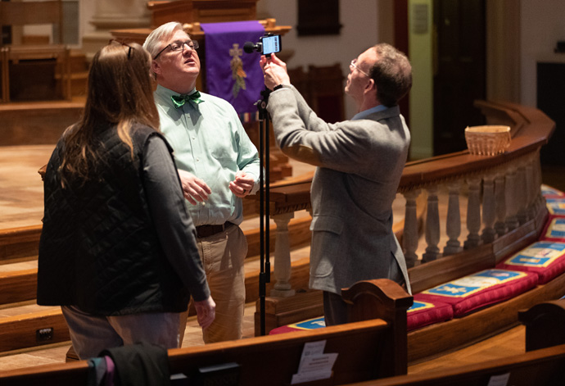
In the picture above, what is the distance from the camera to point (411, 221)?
29.8 feet

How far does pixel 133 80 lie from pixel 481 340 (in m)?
4.83

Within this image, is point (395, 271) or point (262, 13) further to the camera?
point (262, 13)

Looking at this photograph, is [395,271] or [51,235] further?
[395,271]

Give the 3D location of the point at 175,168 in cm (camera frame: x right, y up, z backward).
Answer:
(-27, 6, -434)

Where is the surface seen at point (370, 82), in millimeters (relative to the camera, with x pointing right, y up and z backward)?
(267, 336, -5156)

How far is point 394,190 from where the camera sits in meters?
5.37

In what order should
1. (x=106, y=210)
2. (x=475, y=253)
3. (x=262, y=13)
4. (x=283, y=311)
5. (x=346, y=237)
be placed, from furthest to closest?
(x=262, y=13) > (x=475, y=253) > (x=283, y=311) > (x=346, y=237) > (x=106, y=210)

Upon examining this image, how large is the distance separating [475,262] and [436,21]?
1101cm

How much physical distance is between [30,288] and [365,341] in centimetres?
419

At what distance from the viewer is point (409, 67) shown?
5.12m

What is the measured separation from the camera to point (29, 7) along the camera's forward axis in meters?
17.1

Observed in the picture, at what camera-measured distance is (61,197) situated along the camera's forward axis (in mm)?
4324

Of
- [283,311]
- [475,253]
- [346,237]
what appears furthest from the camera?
[475,253]

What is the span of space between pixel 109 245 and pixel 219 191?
4.90ft

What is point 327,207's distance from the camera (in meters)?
5.27

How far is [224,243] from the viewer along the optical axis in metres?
5.79

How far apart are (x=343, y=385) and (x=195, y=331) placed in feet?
14.4

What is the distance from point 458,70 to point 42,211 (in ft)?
34.8

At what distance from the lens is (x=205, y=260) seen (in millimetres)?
5730

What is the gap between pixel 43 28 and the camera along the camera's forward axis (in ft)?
67.5

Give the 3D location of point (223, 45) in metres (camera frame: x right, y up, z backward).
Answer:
(-0.39, 0.98, -11.24)

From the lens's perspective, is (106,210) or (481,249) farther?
(481,249)
